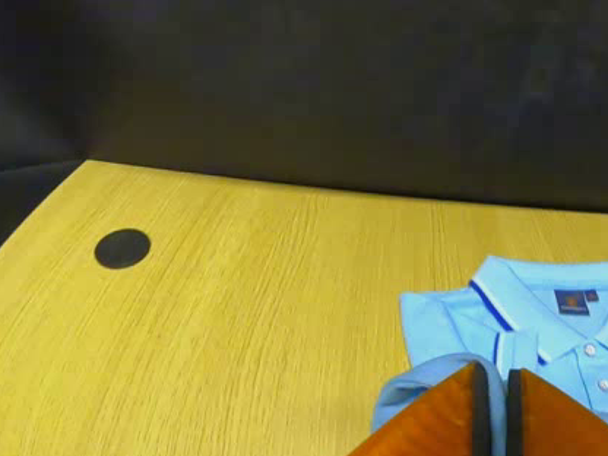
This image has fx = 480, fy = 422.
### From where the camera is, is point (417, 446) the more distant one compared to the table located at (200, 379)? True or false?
false

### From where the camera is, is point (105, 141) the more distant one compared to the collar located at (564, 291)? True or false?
true

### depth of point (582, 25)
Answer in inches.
Around 11.1 inches.

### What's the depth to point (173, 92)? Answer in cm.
39.1 centimeters from the camera.

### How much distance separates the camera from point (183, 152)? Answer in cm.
It's roughly 43.5 centimeters from the lens.

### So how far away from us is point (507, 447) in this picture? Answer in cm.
9.2 centimeters or so.

